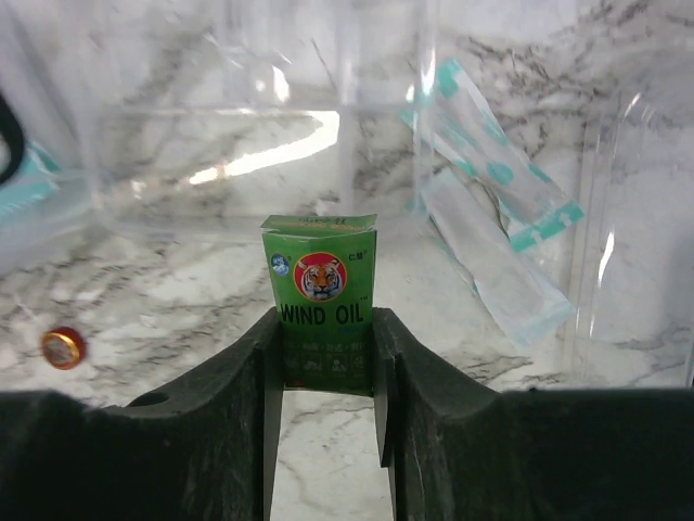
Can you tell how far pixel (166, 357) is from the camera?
Approximately 10 inches
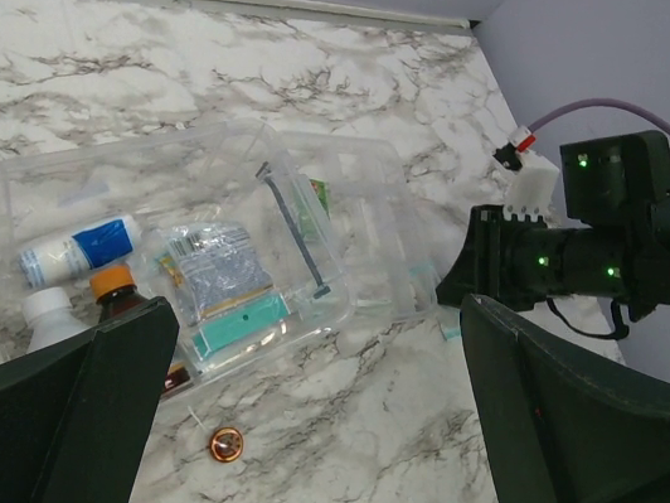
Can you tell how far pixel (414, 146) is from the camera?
Approximately 24 inches
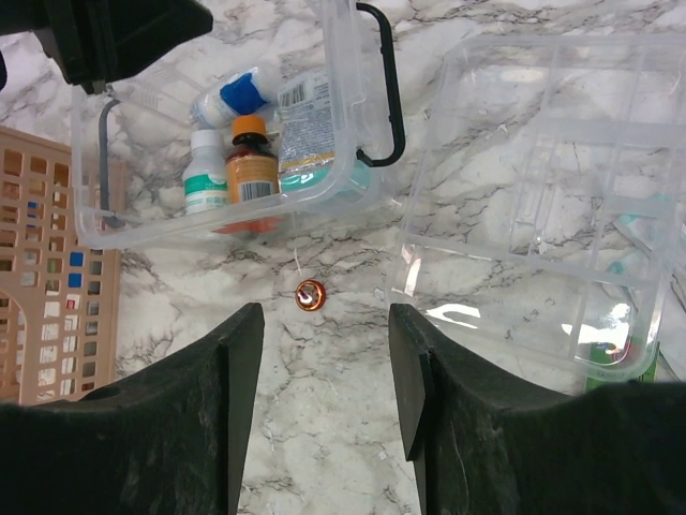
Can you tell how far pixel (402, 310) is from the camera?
Approximately 5 inches
